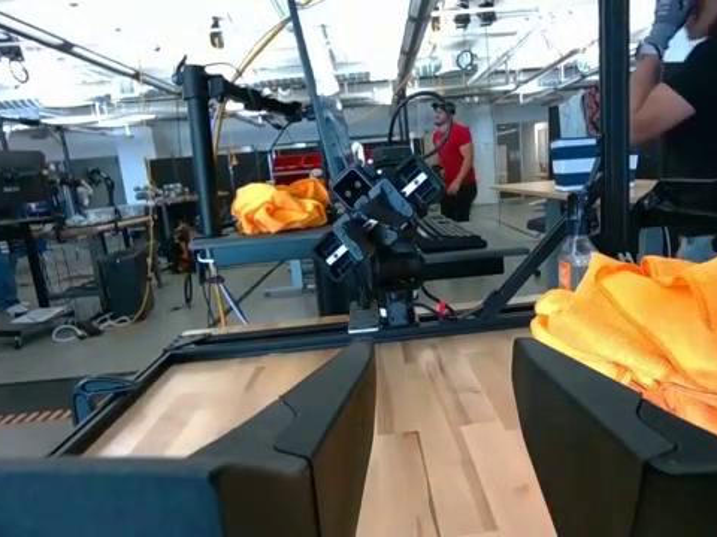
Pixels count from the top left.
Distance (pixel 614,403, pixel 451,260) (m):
1.063
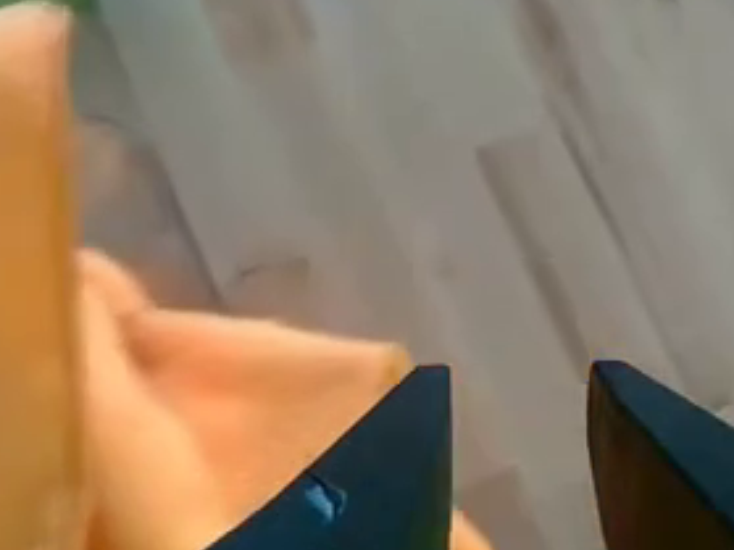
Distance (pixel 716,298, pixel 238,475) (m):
0.254
